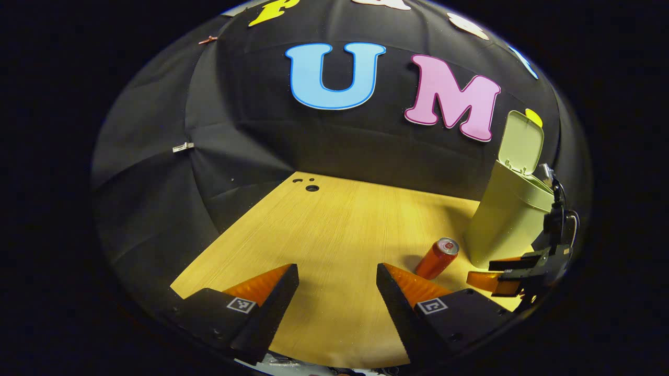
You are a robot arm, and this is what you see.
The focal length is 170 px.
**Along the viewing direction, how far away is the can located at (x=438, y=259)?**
25.0 centimetres

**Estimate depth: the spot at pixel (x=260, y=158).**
69.1 centimetres

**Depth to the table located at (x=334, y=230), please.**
45.3 centimetres

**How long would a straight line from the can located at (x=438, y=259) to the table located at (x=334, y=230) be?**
28.5 centimetres

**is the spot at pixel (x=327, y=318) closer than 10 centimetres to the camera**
No

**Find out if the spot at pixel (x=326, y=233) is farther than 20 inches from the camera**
No

